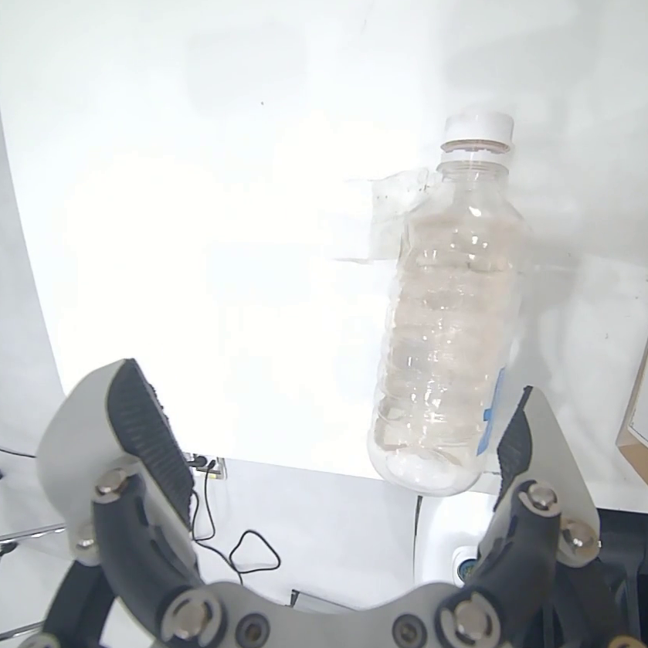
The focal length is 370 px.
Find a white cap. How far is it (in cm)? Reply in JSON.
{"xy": [473, 134], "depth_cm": 14.6}
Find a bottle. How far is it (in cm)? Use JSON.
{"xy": [459, 267], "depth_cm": 15.3}
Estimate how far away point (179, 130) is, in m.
0.222
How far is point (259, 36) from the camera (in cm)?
19.4
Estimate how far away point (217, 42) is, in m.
0.200
